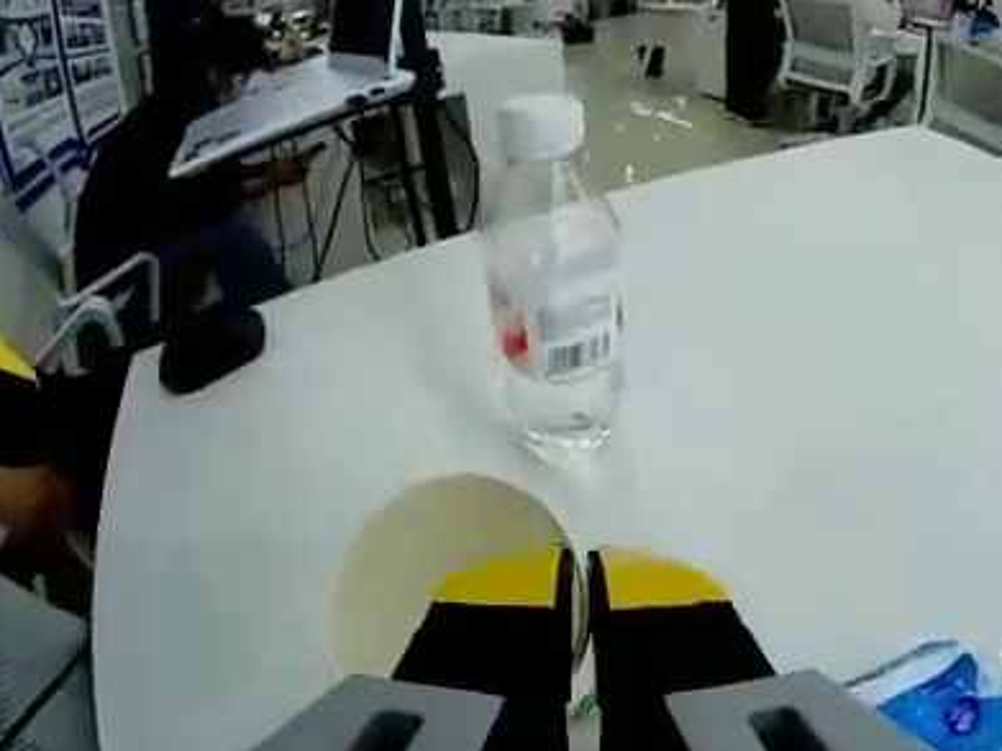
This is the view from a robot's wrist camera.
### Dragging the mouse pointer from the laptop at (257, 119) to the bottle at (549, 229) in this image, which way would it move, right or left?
right

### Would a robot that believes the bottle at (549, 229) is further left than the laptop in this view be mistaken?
yes

